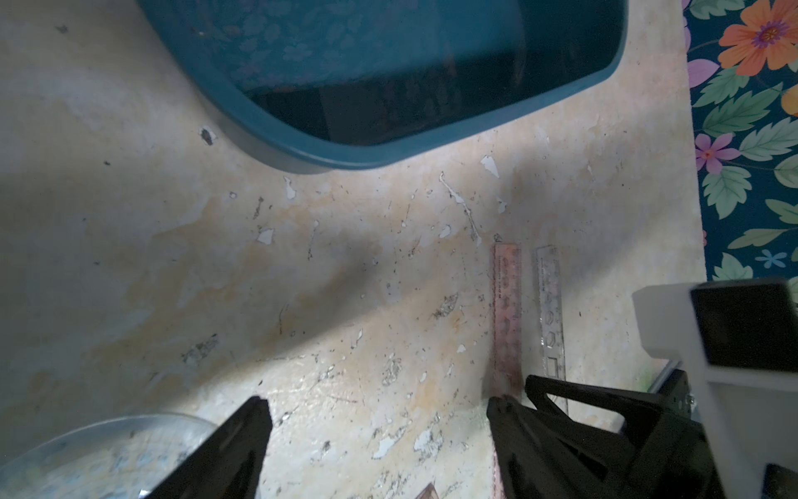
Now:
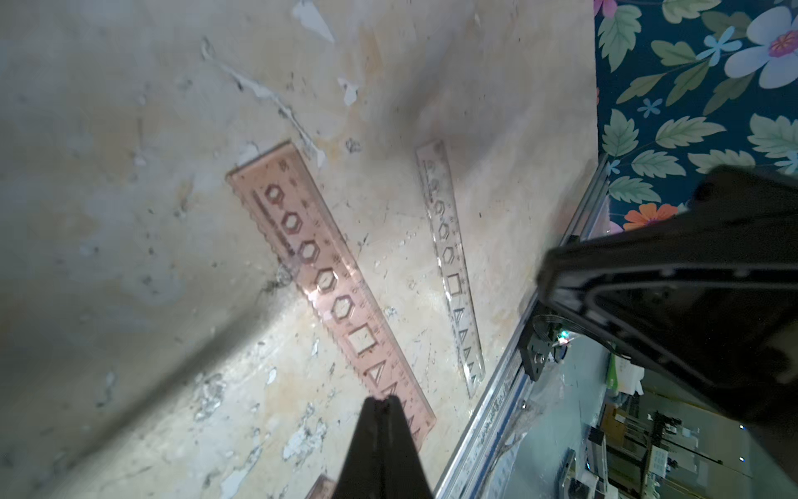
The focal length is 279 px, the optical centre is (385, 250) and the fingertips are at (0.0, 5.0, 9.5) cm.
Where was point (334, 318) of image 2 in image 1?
[465, 352]
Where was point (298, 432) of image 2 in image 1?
[426, 432]
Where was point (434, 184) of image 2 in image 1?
[546, 278]
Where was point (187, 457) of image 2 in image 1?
[372, 407]
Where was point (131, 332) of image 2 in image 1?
[375, 311]
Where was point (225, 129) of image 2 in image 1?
[439, 216]
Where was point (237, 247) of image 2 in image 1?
[428, 281]
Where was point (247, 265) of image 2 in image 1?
[430, 295]
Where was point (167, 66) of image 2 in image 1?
[425, 183]
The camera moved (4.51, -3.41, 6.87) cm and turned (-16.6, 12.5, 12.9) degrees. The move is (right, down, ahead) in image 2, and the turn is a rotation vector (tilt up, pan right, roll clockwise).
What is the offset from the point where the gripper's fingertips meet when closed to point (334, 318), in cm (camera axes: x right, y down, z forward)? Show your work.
Match in image 1: (465, 352)
Lens distortion: small
Without the rotation = (465, 352) rotated by (16.6, -12.5, -12.9) degrees = (410, 253)
Shift in x = 410 - 334 = 76 px
Pixels from centre = 410 - 385 = 25 px
Depth = (focal length * move right - pixels from centre * move ahead) / shift = (279 * 4.51 - 25 * 6.87) / 76 = (1258.29 - 171.75) / 76 = 1086.54 / 76 = 14.3 cm
Right of the camera: about -2.6 cm
Down from the camera: about 3.3 cm
From the fingertips = (right, down, depth) - fingertips = (-2.6, 3.3, 14.3) - (0.0, 5.0, 9.5) = (-2.6, -1.7, 4.8) cm
Is that point where the fingertips would close? no
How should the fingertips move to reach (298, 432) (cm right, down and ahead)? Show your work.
Match in image 1: (426, 432)
Lens distortion: small
Without the rotation = (426, 432) rotated by (16.6, -12.5, -12.9) degrees = (389, 326)
Shift in y = 326 - 432 = -106 px
Pixels from centre = 326 - 250 = 76 px
Depth = (focal length * move down - pixels from centre * move ahead) / shift = (279 * (-3.41) - 76 * 6.87) / (-106) = (-951.39 - 522.12) / (-106) = -1473.51 / (-106) = 13.9 cm
Right of the camera: about -4.3 cm
Down from the camera: about 8.5 cm
From the fingertips = (right, down, depth) - fingertips = (-4.3, 8.5, 13.9) - (0.0, 5.0, 9.5) = (-4.3, 3.5, 4.4) cm
Is that point where the fingertips would close? no
